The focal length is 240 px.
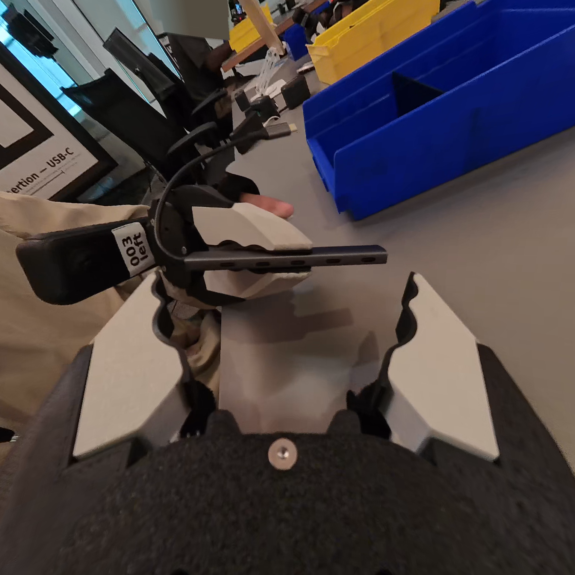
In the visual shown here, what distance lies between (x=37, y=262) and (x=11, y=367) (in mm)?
166

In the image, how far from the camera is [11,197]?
30.6 cm

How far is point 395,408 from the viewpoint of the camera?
0.066 meters

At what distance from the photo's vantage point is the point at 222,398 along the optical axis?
0.253 meters

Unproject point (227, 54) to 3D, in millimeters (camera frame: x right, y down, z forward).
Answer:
(-405, -1564, 1618)

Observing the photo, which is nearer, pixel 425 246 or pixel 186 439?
pixel 186 439

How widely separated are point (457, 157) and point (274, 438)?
336 mm

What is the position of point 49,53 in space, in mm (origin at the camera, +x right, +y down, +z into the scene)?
(-2474, -2436, 2508)

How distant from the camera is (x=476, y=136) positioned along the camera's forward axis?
250 mm

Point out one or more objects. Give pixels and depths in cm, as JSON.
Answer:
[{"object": "divider", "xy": [435, 124], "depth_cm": 23.2}, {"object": "grey table", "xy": [466, 280], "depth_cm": 21.6}, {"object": "beige sleeve", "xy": [46, 326], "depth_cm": 25.6}, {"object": "grey plug", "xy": [280, 129], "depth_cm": 25.9}, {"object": "yellow bin", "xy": [358, 40], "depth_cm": 62.1}, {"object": "framed sign", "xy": [37, 161], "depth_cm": 44.4}]

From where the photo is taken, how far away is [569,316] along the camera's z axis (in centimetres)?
17.0

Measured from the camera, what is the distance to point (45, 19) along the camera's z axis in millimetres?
3076

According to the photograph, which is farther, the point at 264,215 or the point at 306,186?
the point at 306,186

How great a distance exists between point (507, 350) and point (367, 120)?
394mm

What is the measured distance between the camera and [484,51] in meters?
0.347

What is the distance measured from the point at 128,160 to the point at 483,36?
4.805m

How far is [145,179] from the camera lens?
3.940 m

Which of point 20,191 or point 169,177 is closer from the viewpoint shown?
point 20,191
